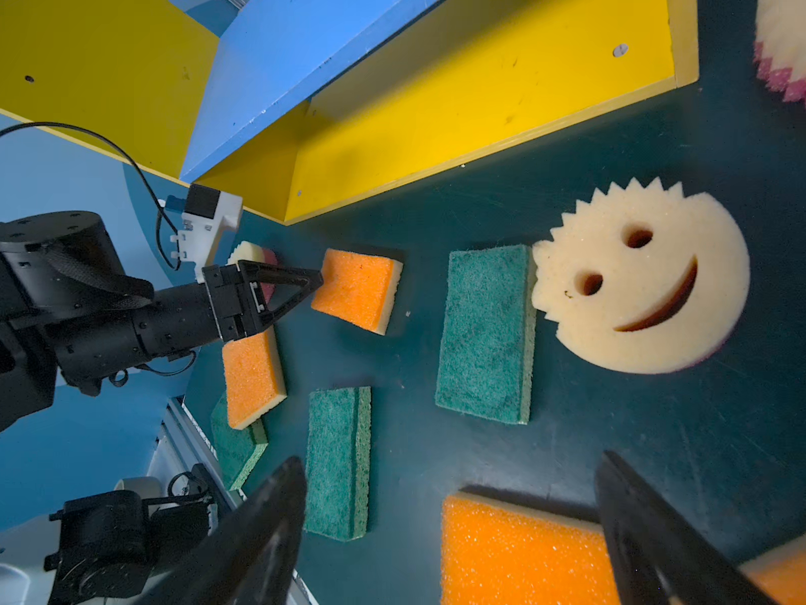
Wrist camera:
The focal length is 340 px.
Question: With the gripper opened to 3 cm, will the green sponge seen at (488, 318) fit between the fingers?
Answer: no

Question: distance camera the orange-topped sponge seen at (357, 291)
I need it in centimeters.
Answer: about 34.8 cm

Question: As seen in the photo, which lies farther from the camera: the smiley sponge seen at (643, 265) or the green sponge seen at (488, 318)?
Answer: the green sponge

